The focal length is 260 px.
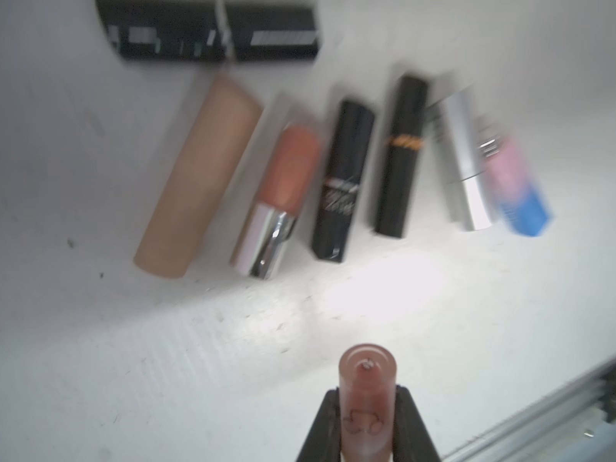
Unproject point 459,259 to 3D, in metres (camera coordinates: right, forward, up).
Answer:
(0.110, 0.171, -0.019)

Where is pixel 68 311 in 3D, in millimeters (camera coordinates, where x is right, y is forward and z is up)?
(-108, 138, -35)

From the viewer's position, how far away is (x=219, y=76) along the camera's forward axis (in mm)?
129

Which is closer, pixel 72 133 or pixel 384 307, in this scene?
pixel 72 133

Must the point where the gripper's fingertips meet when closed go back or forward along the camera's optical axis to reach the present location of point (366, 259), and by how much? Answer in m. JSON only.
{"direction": "forward", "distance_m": 0.068}

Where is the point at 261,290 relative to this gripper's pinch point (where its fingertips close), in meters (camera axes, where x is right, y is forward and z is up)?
(-0.042, 0.061, 0.024)

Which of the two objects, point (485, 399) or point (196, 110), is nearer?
point (196, 110)

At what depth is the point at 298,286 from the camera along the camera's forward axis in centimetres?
15.4

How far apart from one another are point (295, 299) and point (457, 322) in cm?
12.9

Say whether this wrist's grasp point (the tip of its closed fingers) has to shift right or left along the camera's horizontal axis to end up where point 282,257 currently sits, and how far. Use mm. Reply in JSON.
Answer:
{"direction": "left", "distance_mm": 30}

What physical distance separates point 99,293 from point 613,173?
366 millimetres

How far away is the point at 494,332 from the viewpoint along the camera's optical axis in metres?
0.191

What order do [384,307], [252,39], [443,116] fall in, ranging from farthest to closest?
[384,307]
[443,116]
[252,39]

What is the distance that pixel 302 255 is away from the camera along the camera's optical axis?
151 millimetres

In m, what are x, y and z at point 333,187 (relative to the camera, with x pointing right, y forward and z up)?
(0.015, 0.134, 0.020)

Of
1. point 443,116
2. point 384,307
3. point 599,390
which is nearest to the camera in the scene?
point 443,116

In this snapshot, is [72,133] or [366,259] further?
[366,259]

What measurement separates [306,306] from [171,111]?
0.369 ft

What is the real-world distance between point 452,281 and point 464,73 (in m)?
0.127

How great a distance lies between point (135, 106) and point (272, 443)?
192 mm

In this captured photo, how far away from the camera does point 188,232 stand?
129mm

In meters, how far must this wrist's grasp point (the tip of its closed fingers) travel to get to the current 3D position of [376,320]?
0.083

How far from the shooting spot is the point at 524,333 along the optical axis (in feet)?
0.648

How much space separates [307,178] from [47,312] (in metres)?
0.130

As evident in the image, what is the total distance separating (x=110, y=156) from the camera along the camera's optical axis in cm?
13.0

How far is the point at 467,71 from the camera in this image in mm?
147

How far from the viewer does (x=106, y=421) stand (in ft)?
0.491
